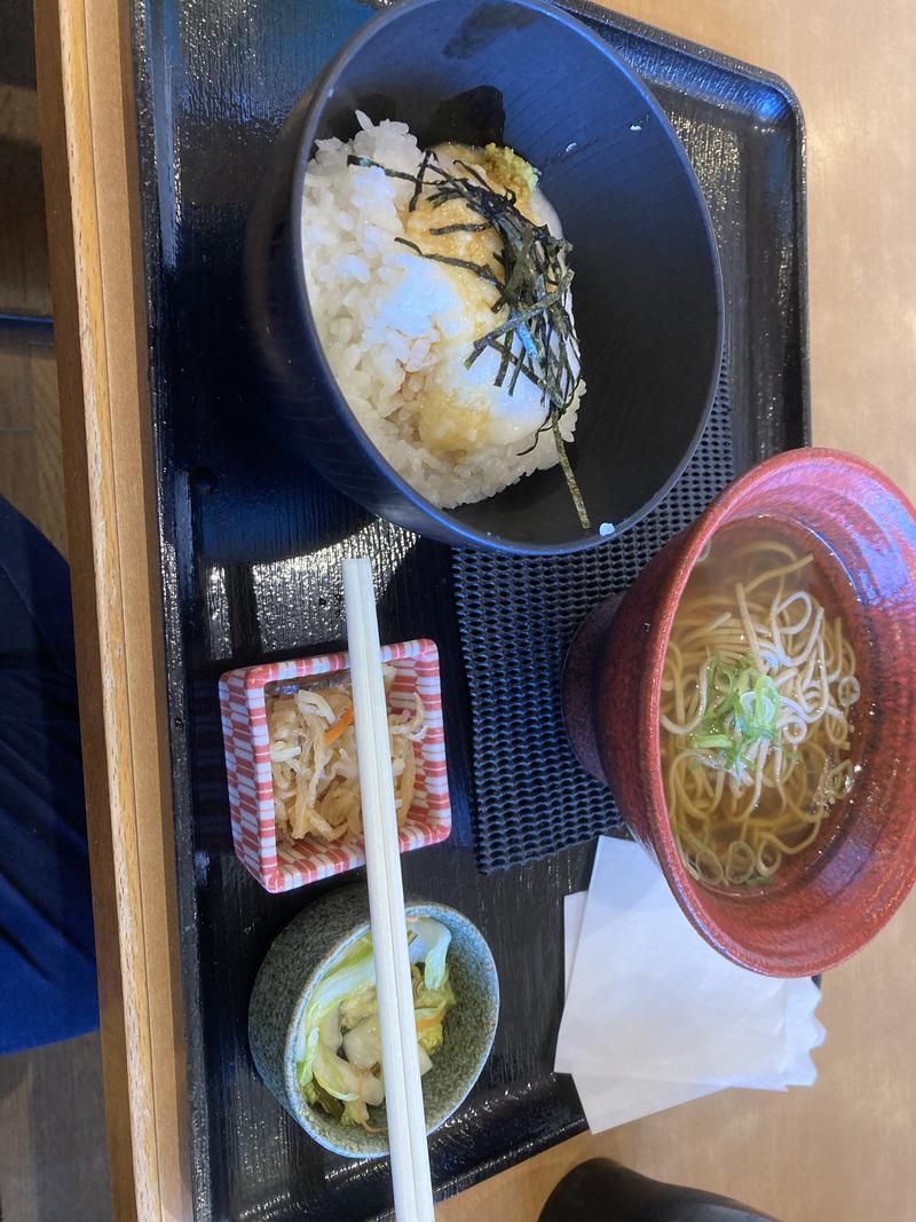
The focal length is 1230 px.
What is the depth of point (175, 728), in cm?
40.3
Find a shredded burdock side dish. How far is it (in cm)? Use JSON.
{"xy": [331, 759], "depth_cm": 41.8}
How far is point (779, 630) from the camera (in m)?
0.451
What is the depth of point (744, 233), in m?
0.524
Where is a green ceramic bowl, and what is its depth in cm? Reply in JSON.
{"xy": [316, 960], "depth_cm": 39.9}
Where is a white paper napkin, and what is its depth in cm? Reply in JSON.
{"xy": [666, 1003], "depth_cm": 49.5}
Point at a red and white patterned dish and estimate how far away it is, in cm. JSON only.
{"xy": [261, 785], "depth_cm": 39.0}
